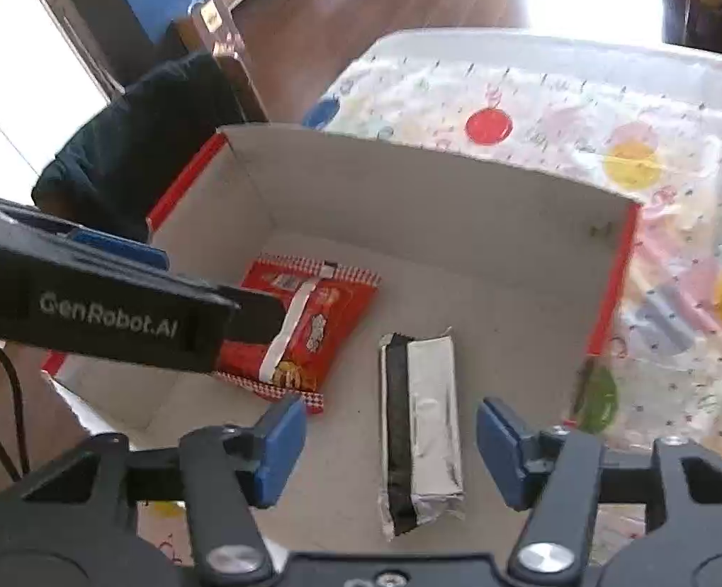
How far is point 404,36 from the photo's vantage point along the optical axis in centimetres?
55.9

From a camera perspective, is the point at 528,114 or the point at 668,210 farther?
the point at 528,114

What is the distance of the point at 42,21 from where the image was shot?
1452mm

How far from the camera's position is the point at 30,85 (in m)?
1.49

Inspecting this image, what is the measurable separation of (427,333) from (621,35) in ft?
6.20

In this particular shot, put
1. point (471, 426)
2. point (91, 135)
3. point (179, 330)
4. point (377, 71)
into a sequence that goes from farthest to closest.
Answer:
point (91, 135), point (377, 71), point (471, 426), point (179, 330)

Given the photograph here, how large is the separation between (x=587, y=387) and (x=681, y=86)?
372 mm

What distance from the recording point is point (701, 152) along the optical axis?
35.5 cm

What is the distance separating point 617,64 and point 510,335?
317 millimetres

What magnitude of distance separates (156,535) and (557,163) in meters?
0.41

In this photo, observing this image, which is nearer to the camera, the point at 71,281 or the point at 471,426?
the point at 71,281

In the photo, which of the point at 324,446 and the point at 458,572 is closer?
the point at 458,572

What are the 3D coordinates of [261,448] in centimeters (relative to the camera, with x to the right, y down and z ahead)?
(-1.9, 2.9, 9.5)

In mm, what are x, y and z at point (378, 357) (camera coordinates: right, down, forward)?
(11, 41, 340)

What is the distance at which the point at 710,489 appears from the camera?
0.224ft

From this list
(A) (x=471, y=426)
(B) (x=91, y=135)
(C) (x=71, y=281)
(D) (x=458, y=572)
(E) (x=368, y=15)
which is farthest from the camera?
(E) (x=368, y=15)

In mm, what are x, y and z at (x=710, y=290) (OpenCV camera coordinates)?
(230, -1, 294)

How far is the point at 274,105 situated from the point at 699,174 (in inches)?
71.27

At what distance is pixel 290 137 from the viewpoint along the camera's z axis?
33.4 cm

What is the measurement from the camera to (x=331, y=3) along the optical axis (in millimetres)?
2359

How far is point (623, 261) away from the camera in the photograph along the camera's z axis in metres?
0.21

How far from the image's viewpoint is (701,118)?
37.3 centimetres

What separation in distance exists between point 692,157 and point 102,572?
44.8 cm
